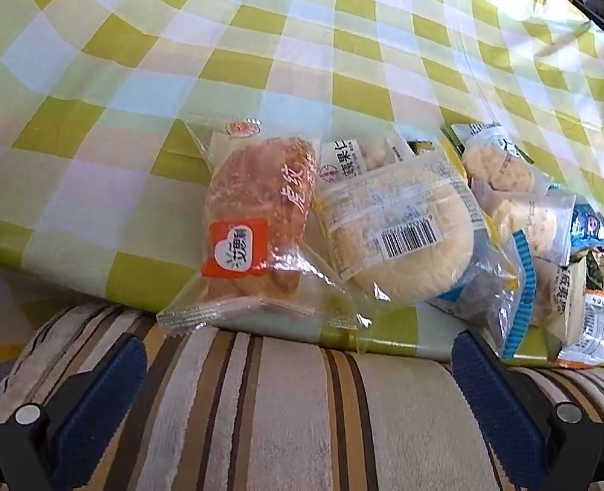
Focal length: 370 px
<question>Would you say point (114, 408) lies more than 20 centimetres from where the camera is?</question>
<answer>no</answer>
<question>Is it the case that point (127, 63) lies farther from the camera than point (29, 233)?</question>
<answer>yes</answer>
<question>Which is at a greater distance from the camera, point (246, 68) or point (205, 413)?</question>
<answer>point (246, 68)</answer>
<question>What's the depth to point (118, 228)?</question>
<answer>approximately 18.8 centimetres</answer>
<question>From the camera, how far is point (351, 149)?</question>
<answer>approximately 24.4 centimetres</answer>
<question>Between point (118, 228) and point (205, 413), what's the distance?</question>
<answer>approximately 11.7 centimetres</answer>
